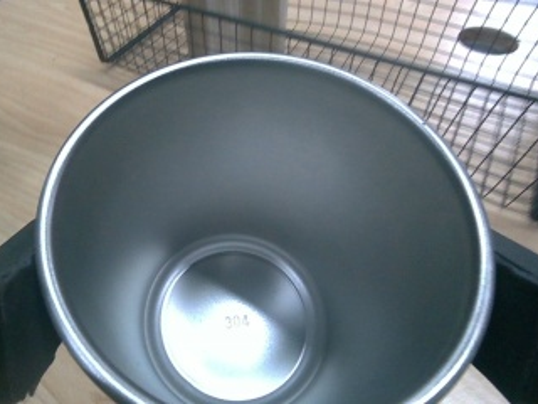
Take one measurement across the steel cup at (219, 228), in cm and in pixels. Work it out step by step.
Actual size ≈ 8.1 cm
Edges: (37, 228), (488, 228)
Size in pixels = 488 - 37 = 451 px
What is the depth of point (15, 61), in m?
0.385
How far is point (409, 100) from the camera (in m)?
0.296
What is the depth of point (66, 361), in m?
0.194
